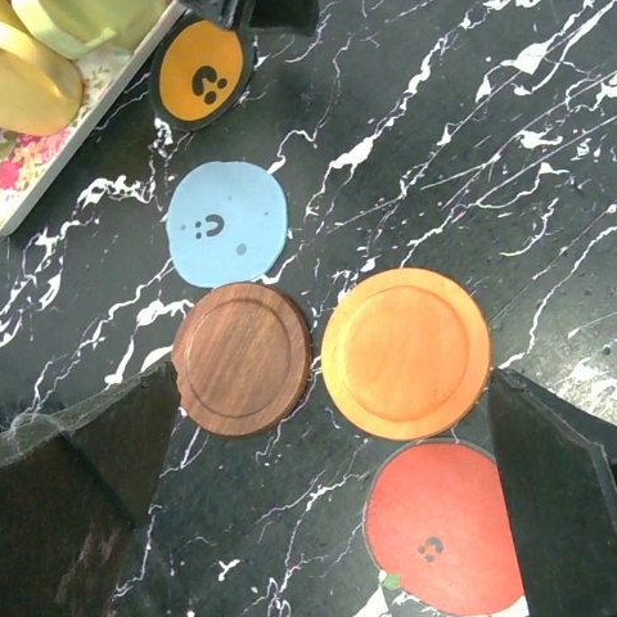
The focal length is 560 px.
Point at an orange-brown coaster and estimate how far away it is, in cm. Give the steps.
Location: (406, 351)
Endpoints: (405, 268), (405, 440)
Span in pixels = 440 − 268 = 172 px
True span ≈ 8.9 cm
Distance from the camera = focal length × true span ÷ span in pixels = 560 × 8.9 ÷ 172 = 29.0 cm
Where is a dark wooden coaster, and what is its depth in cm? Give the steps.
Location: (241, 359)
Endpoints: (228, 284), (257, 432)
Span in pixels = √((257 − 228)² + (432 − 284)²) = 151 px
True span ≈ 8.8 cm
Distance from the camera = focal length × true span ÷ span in pixels = 560 × 8.8 ÷ 151 = 32.6 cm
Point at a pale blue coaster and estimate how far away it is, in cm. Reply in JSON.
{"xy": [226, 223], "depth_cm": 34.7}
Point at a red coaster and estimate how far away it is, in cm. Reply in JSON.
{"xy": [444, 527], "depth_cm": 27.1}
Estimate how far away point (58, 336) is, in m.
0.38
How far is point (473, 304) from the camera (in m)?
0.28
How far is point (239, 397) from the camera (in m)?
0.32
